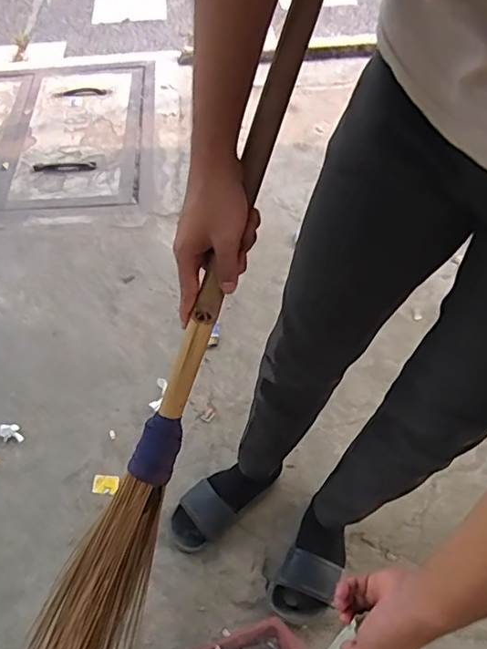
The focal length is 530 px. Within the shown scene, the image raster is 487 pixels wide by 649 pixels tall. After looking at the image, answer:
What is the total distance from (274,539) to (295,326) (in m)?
0.55

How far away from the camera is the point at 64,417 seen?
1.20m

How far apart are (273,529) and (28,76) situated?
86.32 inches

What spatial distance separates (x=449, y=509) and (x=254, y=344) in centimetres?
56.9

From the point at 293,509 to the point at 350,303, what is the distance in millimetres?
588

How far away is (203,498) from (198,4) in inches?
34.34

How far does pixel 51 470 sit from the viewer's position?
43.72 inches

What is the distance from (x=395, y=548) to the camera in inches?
42.69

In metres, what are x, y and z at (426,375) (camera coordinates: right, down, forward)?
(0.223, 0.067, 0.688)

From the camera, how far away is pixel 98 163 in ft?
6.23

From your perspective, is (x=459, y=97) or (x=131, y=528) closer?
(x=459, y=97)

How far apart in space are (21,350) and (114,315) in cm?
26.3

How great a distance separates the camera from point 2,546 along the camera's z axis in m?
0.99

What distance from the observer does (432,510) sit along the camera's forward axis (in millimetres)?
1139

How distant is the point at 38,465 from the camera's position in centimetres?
111.8

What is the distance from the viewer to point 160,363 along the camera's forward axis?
1.32m

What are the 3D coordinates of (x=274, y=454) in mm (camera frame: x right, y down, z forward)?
(54, 253, 1006)

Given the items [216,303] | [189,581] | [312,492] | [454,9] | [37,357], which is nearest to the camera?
[454,9]

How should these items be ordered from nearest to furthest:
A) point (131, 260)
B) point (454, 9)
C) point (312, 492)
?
point (454, 9) < point (312, 492) < point (131, 260)

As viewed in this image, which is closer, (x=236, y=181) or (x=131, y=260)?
(x=236, y=181)

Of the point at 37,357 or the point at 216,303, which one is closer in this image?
the point at 216,303

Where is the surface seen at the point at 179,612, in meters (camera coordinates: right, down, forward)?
(-0.124, 0.551, 0.958)

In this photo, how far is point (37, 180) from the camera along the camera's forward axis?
182.6 centimetres
